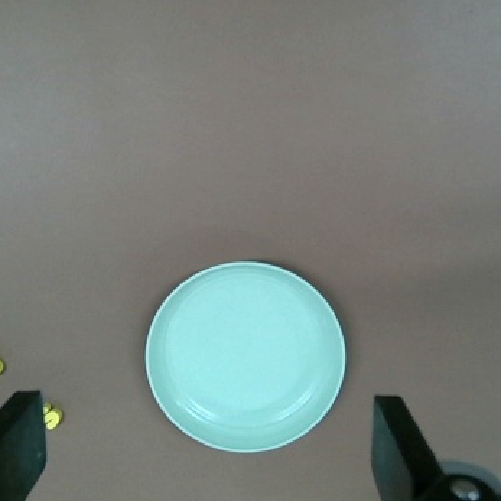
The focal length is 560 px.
Question: How far away along the pointing direction is the blue plate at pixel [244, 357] from the gripper fingertips, in centimeters? Return JSON.
Answer: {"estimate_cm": 39.6}

